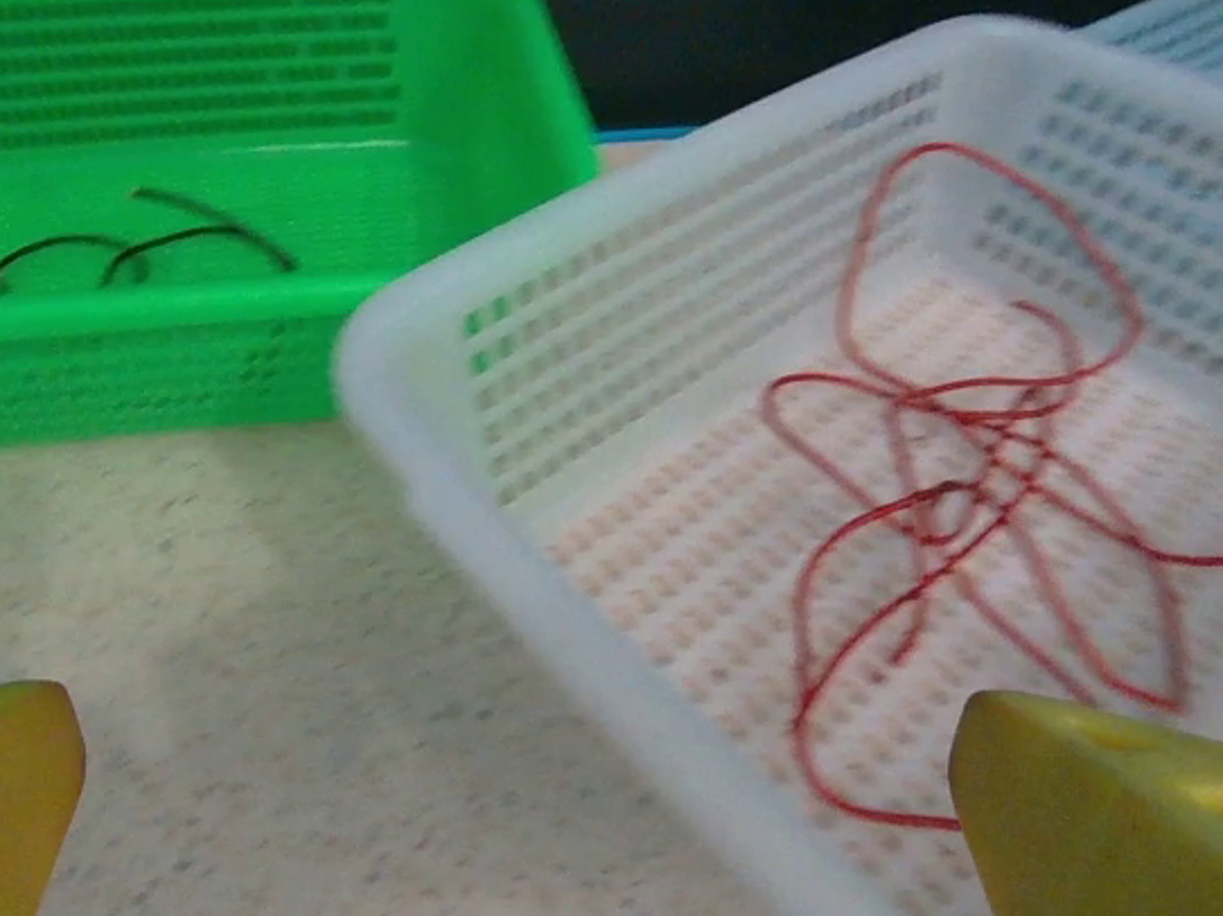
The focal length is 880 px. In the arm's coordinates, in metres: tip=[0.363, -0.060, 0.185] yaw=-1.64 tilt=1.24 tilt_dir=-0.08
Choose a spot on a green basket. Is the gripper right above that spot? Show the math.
Green basket: pixel (373, 102)
Where the gripper would land: below the picture
Error right in the picture ≈ -0.072 m
Error up in the picture ≈ 0.402 m
Picture right, in the arm's axes = (cos(yaw), sin(yaw)) = (cos(-1.64), sin(-1.64)) = (-0.069, -0.998)
Picture up, in the arm's axes = (-sin(yaw), cos(yaw)) = (0.998, -0.069)
Move = error right × picture right + error up × picture up = -0.072 × (-0.069, -0.998) + 0.402 × (0.998, -0.069) = (0.406, 0.044) m
New position = tip + move = (0.363, -0.060) + (0.406, 0.044) = (0.769, -0.016) m
Length of the move = √(0.406² + 0.044²) = 0.408 m
Lined up (within 0.02 m)? 0.408 ≥ 0.02, so no
